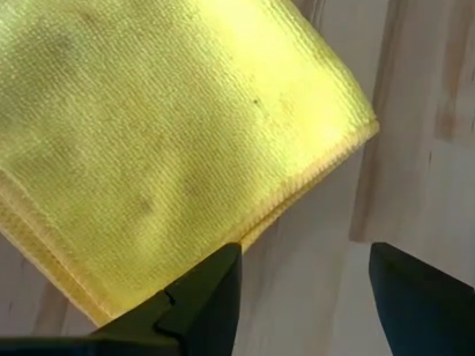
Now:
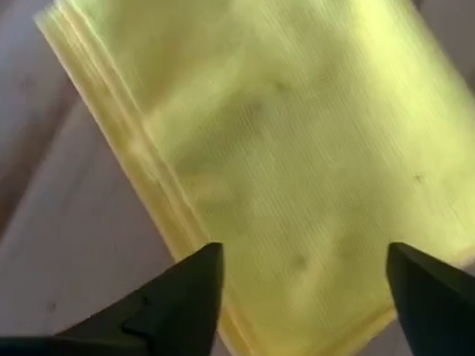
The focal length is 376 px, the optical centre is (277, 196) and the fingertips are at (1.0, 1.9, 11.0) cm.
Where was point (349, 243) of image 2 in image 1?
[194, 177]
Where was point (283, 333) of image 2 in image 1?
[134, 279]
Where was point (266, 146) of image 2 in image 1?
[83, 87]
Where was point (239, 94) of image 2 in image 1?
[36, 29]
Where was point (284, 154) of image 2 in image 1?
[107, 93]
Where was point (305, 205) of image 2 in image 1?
[140, 145]
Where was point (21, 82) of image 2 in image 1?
out of view
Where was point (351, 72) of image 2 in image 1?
out of view
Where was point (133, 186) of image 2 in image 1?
out of view
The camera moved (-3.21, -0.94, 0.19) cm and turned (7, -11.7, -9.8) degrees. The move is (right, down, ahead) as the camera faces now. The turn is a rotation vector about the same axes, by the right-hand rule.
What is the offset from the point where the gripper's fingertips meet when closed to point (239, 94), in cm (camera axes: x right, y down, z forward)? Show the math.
Same point in image 1: (36, 29)
Lens distortion: small
Corrected for the turn = (36, 29) rotated by (-7, 11.7, 9.8) degrees = (164, 67)
Parallax in x = 164 - 239 = -75 px
Pixels from centre = 164 - 277 = -113 px
Depth = (focal length * move right - pixels from centre * move ahead) / parallax = (376 * (-3.21) - (-113) * 0.19) / (-75) = (-1206.96 - (-21.47)) / (-75) = -1185.49 / (-75) = 15.8 cm
Right of the camera = (x - centre x) * depth / focal length = (239 - 277) * 15.8 / 376 = -1.6 cm
Down from the camera = (y - centre y) * depth / focal length = (94 - 196) * 15.8 / 376 = -4.3 cm
From the fingertips = (right, down, depth) - fingertips = (-1.6, -4.3, 15.8) - (1.0, 1.9, 11.0) = (-2.6, -6.2, 4.8) cm
Is that point where the fingertips would close? no
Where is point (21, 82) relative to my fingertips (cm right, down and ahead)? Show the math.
Same point in image 1: out of view, so can't triangulate
Depth by eye: about 16.1 cm
Right of the camera = (x - centre x) * depth / focal length = (21 - 277) * 16.1 / 376 = -11.0 cm
Down from the camera = (y - centre y) * depth / focal length = (82 - 196) * 16.1 / 376 = -4.9 cm
From the fingertips = (right, down, depth) - fingertips = (-11.0, -4.9, 16.1) - (1.0, 1.9, 11.0) = (-12.0, -6.8, 5.1) cm
Is that point where the fingertips would close? no
